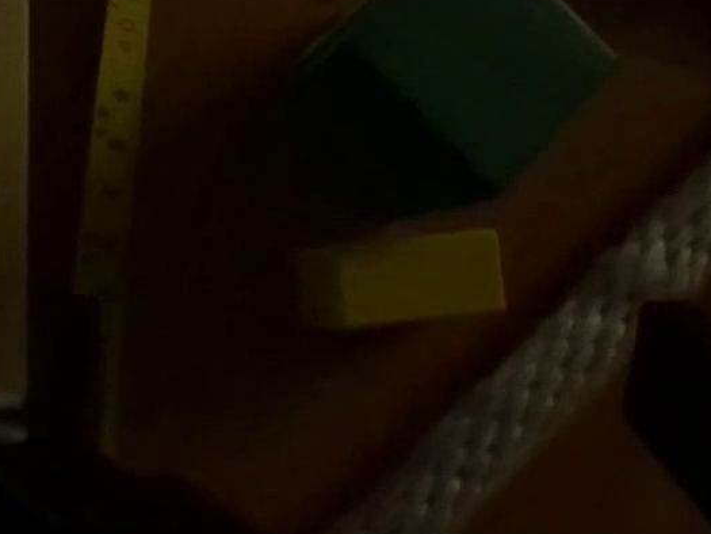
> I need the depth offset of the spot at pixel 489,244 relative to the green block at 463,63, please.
It's 3.8 cm farther away.
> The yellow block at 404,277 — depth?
Somewhere near 18.7 cm.
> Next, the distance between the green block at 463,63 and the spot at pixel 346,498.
9.8 cm or so.
